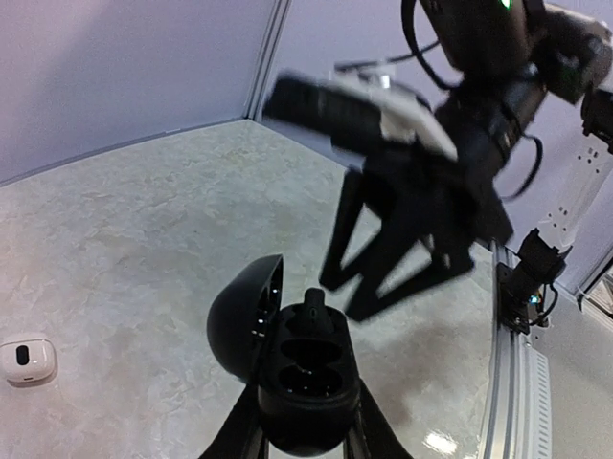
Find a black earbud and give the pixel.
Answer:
(314, 311)

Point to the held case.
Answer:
(26, 356)

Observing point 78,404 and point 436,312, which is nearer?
point 78,404

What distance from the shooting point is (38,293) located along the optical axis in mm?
257

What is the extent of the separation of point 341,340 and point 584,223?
0.809 m

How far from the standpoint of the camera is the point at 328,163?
74.3 centimetres

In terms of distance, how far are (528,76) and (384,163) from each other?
118mm

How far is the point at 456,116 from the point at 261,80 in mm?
777

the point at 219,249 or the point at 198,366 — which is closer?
the point at 198,366

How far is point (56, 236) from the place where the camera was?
322 millimetres

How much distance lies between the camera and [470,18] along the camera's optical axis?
0.132m

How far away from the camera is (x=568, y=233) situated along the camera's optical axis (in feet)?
1.284

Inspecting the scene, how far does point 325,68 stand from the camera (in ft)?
2.484

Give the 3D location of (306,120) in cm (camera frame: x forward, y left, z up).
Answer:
(14.8, -0.1, 4.9)

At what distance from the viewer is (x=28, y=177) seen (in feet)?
1.258

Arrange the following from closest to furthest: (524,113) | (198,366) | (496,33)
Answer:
(496,33)
(524,113)
(198,366)

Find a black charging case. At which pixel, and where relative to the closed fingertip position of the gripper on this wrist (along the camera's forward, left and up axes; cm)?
[306, 368], offset (-2.1, 0.0, 1.9)

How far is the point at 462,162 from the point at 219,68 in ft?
2.307

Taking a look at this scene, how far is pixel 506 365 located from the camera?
37.7 cm

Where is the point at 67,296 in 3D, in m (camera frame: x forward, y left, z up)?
(0.270, 0.243, -0.074)
